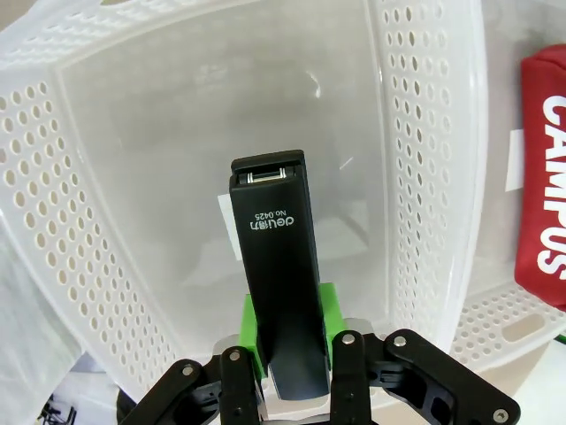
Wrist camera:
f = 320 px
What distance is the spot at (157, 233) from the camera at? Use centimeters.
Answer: approximately 20.0 cm
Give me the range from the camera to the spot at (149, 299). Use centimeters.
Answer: approximately 22.7 cm
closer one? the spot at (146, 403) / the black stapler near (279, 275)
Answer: the spot at (146, 403)
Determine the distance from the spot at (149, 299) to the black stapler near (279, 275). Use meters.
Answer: approximately 0.155 m
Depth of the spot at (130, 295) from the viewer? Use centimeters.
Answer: approximately 20.6 cm
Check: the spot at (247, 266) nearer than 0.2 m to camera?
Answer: yep
